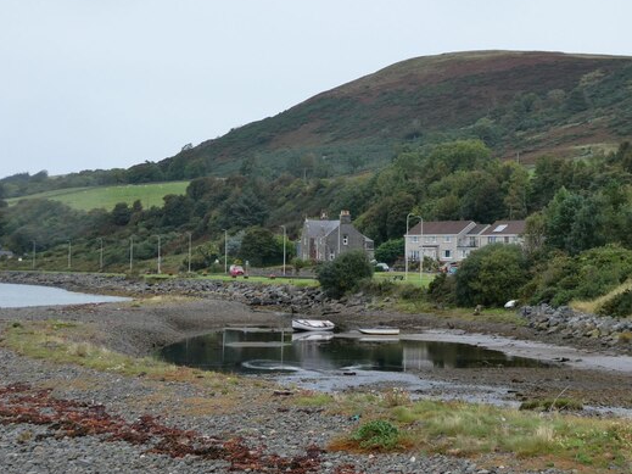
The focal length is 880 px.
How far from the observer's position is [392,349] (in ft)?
172

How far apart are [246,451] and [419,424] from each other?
14.0 ft

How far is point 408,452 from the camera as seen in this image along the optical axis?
60.8 feet

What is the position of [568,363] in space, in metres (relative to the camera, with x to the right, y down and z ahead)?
(12.70, 6.38, 44.03)

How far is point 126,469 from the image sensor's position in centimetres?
1850

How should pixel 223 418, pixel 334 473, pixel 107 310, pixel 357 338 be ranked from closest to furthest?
pixel 334 473 < pixel 223 418 < pixel 357 338 < pixel 107 310

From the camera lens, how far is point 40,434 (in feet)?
72.2

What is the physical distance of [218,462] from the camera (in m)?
18.5

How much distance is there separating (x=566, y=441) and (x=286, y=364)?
90.5ft

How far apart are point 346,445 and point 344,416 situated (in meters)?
3.36

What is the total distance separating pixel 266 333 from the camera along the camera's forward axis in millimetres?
63353

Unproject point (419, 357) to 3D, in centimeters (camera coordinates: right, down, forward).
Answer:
(566, 659, 4797)

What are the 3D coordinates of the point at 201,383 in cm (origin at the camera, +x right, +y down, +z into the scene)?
(-393, 502, 3038)

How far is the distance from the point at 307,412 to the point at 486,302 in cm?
5194

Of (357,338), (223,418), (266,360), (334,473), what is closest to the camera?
(334,473)

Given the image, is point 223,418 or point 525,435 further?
point 223,418

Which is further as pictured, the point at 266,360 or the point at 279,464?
the point at 266,360

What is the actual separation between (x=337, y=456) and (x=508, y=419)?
4984mm

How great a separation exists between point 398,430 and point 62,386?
14.4m

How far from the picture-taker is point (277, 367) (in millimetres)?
43831

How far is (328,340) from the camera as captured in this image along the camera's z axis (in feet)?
189

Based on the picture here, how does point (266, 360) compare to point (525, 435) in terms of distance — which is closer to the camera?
point (525, 435)

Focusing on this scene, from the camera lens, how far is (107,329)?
57020mm
